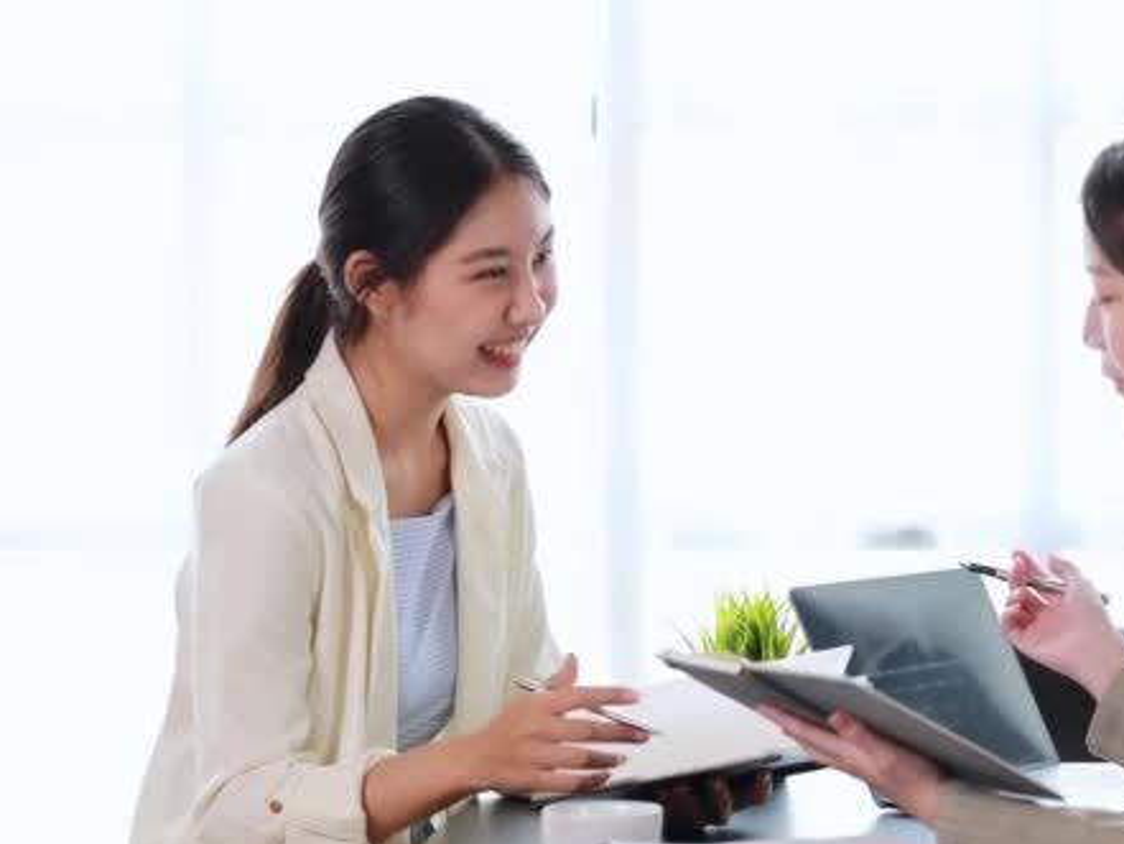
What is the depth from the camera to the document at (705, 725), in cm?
396.0
